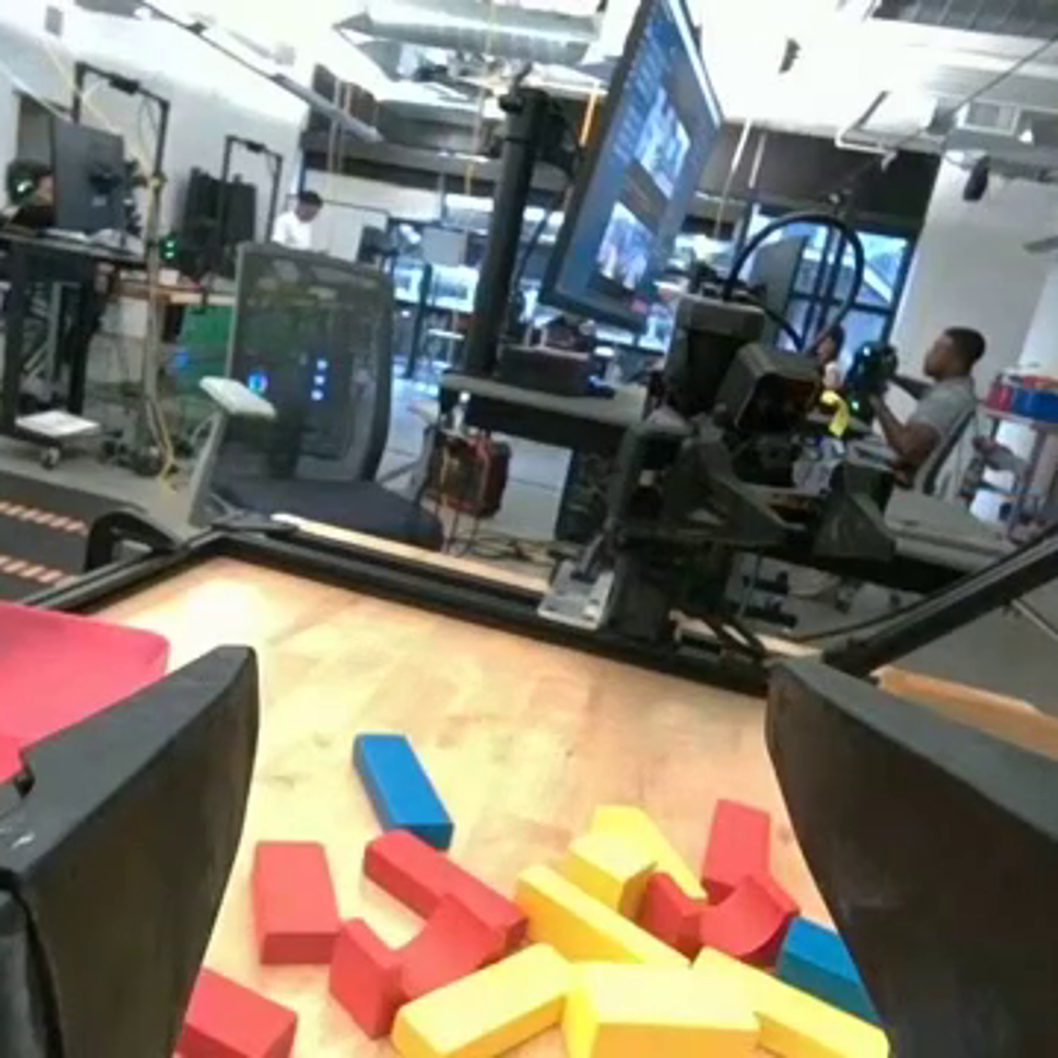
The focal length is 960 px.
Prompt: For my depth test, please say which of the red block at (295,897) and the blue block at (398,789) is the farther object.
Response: the blue block

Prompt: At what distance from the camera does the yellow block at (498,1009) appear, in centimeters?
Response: 34.2 centimeters

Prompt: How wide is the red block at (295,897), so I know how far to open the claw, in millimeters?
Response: 32 millimeters

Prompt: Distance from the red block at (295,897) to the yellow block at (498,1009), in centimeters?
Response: 9.3 centimeters

